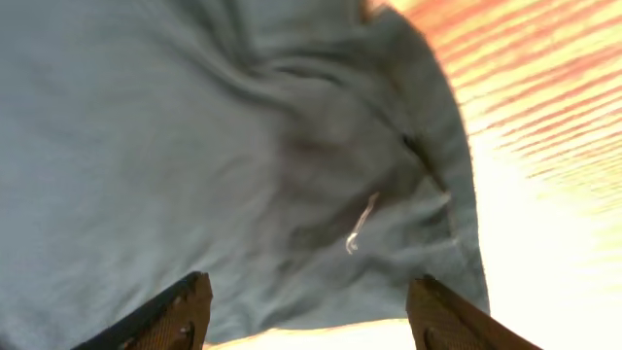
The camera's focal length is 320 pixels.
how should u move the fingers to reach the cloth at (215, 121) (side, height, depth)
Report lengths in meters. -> 0.044 m to the left, then 0.033 m up, then 0.071 m forward.
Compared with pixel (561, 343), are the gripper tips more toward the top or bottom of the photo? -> Top.
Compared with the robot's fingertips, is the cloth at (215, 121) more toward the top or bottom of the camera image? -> Top.
